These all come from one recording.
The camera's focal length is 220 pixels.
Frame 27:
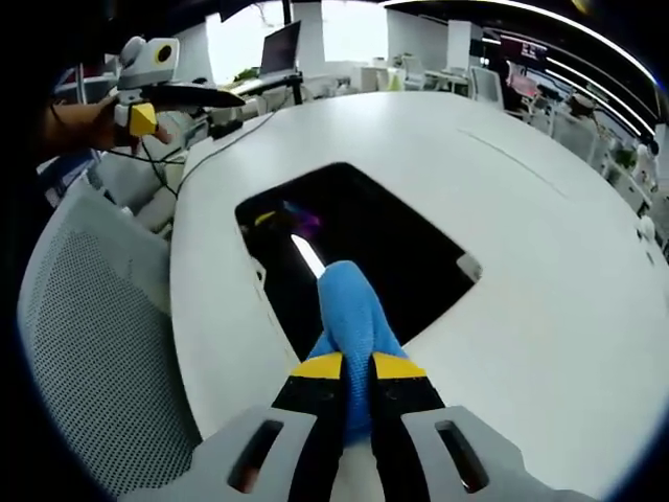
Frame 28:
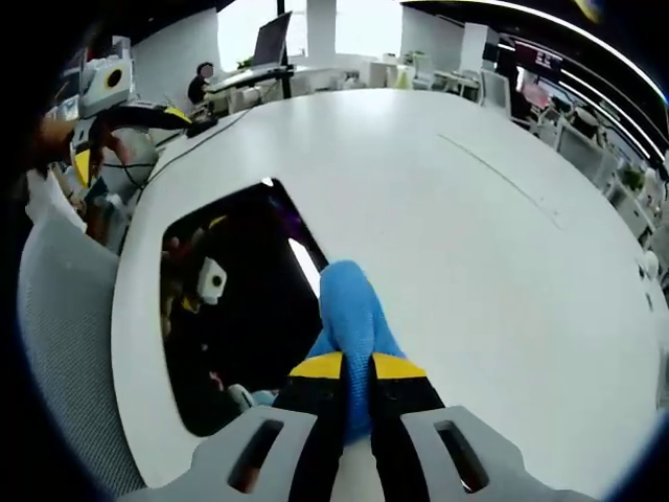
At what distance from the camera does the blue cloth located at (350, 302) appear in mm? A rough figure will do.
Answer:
Close to 124 mm.
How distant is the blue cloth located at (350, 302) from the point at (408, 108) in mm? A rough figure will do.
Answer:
About 562 mm.
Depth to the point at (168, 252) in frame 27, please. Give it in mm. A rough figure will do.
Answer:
The camera is 215 mm from the point at (168, 252) in frame 27.
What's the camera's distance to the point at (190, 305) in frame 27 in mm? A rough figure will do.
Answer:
Depth: 159 mm.
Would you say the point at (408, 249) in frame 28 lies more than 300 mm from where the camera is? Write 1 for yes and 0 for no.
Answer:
0
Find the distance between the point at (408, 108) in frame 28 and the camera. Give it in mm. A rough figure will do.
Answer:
It's roughly 470 mm from the lens.
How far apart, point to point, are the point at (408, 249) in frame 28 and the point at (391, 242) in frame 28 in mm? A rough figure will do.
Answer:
16 mm
